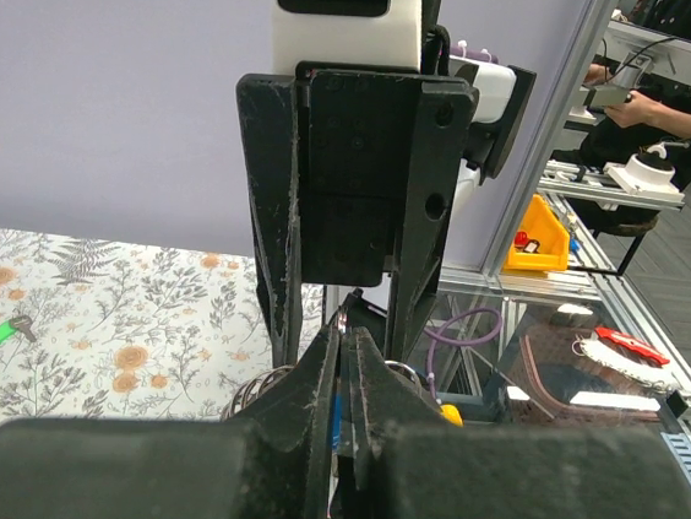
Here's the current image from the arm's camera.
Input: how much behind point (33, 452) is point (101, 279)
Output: 684 mm
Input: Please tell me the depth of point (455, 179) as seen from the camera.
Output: 175 mm
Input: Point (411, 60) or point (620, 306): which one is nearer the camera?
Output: point (411, 60)
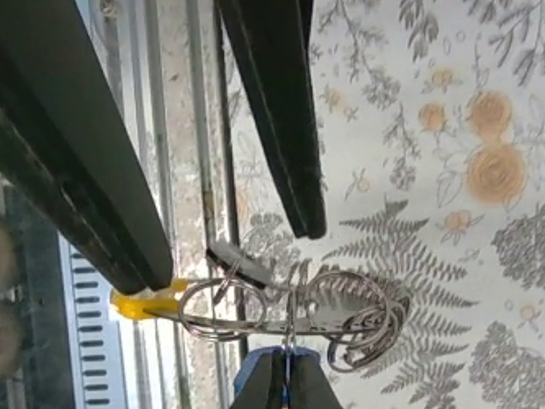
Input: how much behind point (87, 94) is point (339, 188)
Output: 344 mm
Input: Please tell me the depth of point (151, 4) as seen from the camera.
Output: 476 mm
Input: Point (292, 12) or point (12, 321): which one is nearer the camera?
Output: point (292, 12)
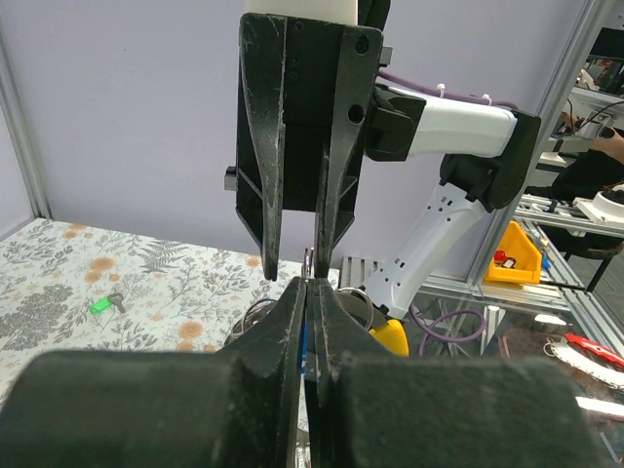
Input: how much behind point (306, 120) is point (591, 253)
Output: 1234 mm
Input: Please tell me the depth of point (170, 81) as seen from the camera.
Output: 727 mm
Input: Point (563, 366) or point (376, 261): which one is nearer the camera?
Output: point (563, 366)
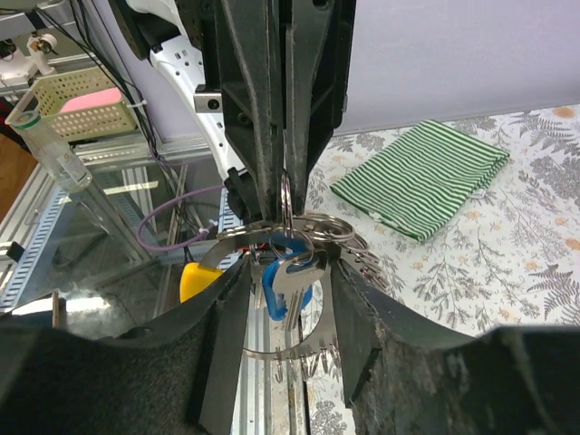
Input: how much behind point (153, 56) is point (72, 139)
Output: 422 mm
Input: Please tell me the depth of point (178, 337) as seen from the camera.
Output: 69 mm
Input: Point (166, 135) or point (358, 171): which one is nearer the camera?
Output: point (358, 171)
